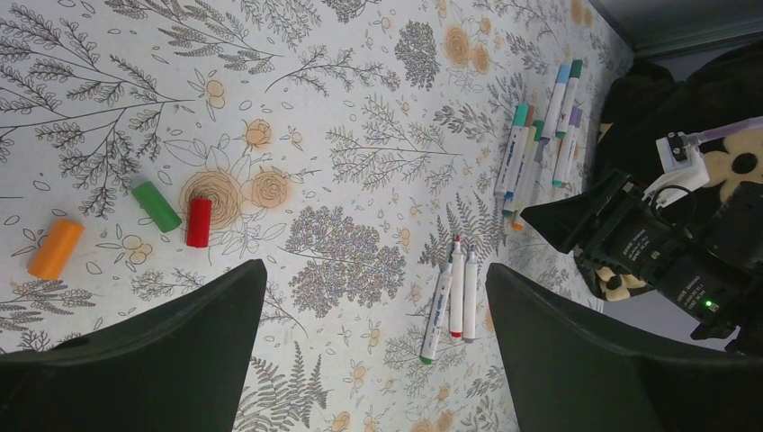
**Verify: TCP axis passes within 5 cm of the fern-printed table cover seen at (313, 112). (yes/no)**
No.

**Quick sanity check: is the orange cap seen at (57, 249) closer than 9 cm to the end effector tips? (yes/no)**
No.

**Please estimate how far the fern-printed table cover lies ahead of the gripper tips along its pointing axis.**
17.0 cm.

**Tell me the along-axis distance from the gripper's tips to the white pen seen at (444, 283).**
12.6 cm.

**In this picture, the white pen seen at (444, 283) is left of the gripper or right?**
Right.

